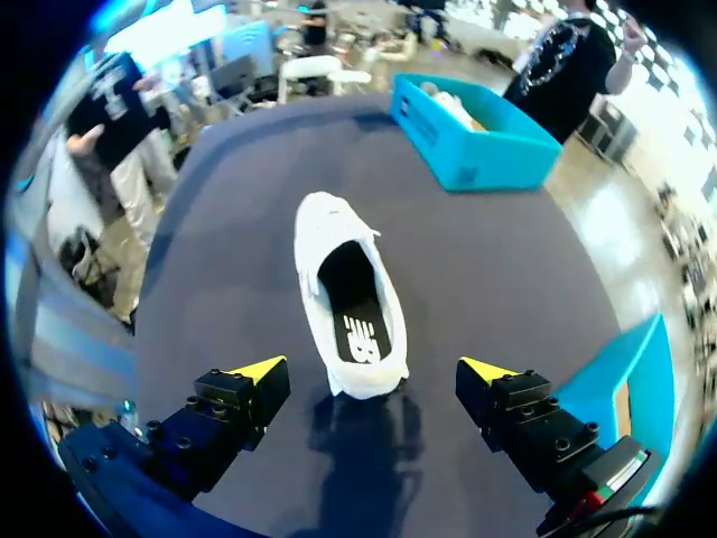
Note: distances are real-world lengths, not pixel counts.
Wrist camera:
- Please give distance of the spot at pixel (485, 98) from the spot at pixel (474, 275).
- Around 60.4 centimeters, point to point.
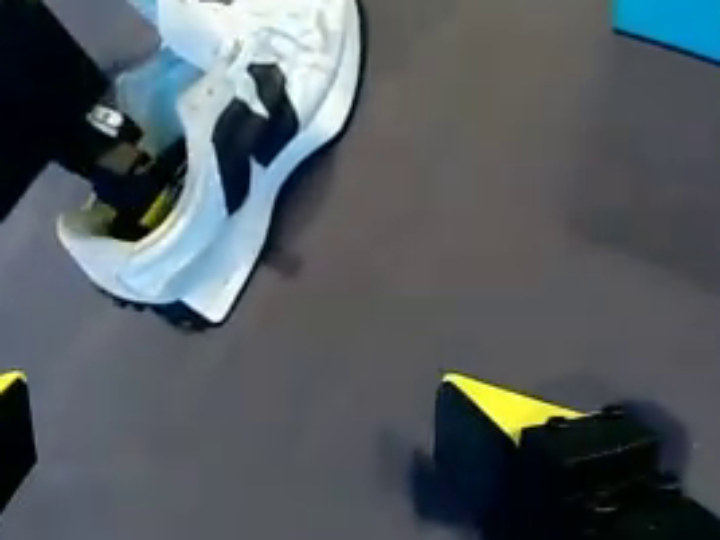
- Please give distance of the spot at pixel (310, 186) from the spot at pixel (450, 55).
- Around 13.7 centimeters, point to point.
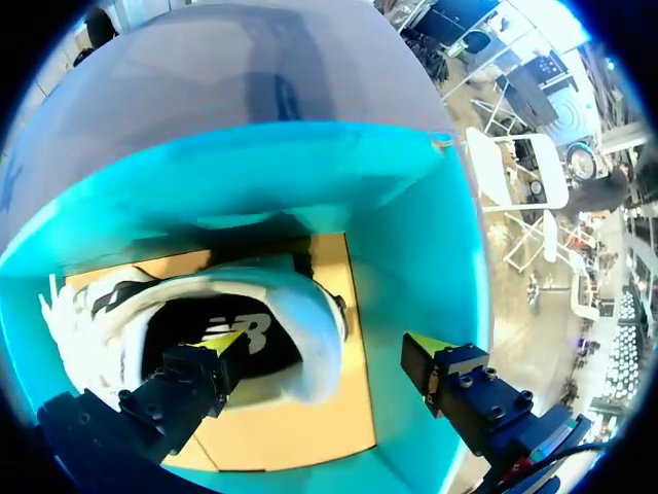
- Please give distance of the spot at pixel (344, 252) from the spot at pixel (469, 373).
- Around 15.1 centimeters, point to point.
